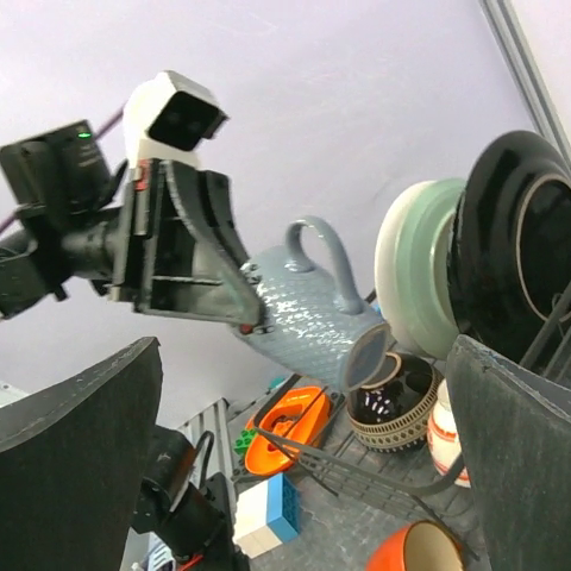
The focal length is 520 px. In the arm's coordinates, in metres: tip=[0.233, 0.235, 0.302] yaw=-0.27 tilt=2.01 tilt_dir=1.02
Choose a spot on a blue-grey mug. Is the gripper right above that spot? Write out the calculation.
Blue-grey mug: pixel (320, 333)
Going straight down, the gripper lands: below the picture
Offset right in the picture ≈ -0.021 m
Offset up in the picture ≈ 0.122 m
Picture right, in the arm's axes = (cos(yaw), sin(yaw)) = (cos(-0.27), sin(-0.27)) = (0.964, -0.267)
Picture up, in the arm's axes = (-sin(yaw), cos(yaw)) = (0.267, 0.964)
Move = offset right × picture right + offset up × picture up = -0.021 × (0.964, -0.267) + 0.122 × (0.267, 0.964) = (0.012, 0.123) m
Goal = tip + move = (0.233, 0.235) + (0.012, 0.123) = (0.245, 0.358) m
Distance to move = √(0.012² + 0.123²) = 0.124 m
Lined up (within 0.02 m)? 0.124 ≥ 0.02, so no
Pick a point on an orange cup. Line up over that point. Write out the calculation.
Orange cup: pixel (418, 547)
Going straight down, the gripper lands: below the picture
Offset right in the picture ≈ -0.050 m
Offset up in the picture ≈ 0.141 m
Picture right, in the arm's axes = (cos(yaw), sin(yaw)) = (cos(-0.27), sin(-0.27)) = (0.964, -0.267)
Picture up, in the arm's axes = (-sin(yaw), cos(yaw)) = (0.267, 0.964)
Move = offset right × picture right + offset up × picture up = -0.050 × (0.964, -0.267) + 0.141 × (0.267, 0.964) = (-0.011, 0.149) m
Goal = tip + move = (0.233, 0.235) + (-0.011, 0.149) = (0.222, 0.384) m
Distance to move = √((-0.011)² + 0.149²) = 0.149 m
Lined up to begin with (within 0.02 m)? 0.149 ≥ 0.02, so no
